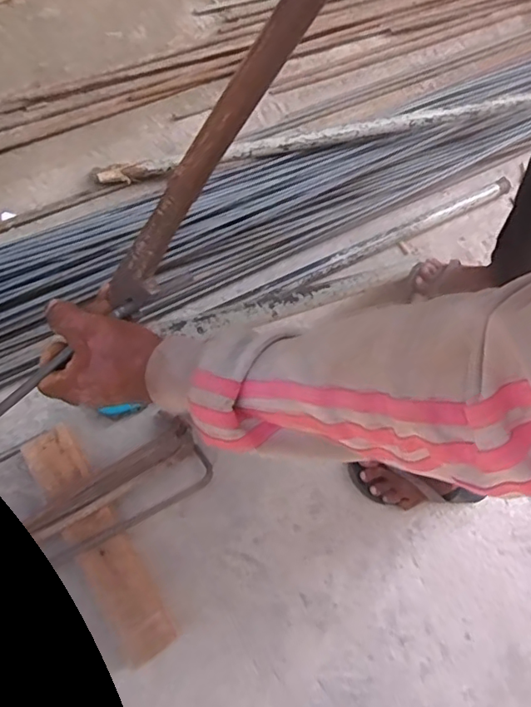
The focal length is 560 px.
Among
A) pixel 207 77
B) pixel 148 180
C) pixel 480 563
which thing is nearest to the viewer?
pixel 480 563

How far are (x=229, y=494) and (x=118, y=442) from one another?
193mm

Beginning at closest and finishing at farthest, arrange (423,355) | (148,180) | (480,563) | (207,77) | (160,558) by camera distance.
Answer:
(423,355), (160,558), (480,563), (148,180), (207,77)

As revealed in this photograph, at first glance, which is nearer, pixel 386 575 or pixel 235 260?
pixel 386 575

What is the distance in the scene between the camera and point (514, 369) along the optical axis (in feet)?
0.843

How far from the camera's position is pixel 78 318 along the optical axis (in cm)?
42.3

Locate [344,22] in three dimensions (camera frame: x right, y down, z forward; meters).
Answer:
(0.178, -0.741, 1.259)

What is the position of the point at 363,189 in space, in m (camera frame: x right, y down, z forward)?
(0.187, -0.314, 1.074)

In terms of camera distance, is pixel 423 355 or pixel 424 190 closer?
pixel 423 355

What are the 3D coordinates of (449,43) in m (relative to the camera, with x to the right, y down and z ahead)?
(0.422, -0.712, 1.291)

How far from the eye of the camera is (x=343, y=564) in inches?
35.23

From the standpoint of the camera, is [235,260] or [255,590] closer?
[255,590]

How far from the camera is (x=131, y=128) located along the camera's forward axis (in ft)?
3.574

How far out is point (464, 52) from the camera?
1284 mm

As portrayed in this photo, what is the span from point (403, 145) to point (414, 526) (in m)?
0.712

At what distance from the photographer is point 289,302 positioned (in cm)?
65.4

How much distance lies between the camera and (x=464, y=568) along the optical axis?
92.6 cm

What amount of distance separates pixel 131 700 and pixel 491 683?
1.773 feet

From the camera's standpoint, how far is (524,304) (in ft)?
0.833

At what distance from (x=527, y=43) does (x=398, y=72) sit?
13.33 inches

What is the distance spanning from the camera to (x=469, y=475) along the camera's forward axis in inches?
11.04

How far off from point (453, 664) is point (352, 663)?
0.518 feet

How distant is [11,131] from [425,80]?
875mm
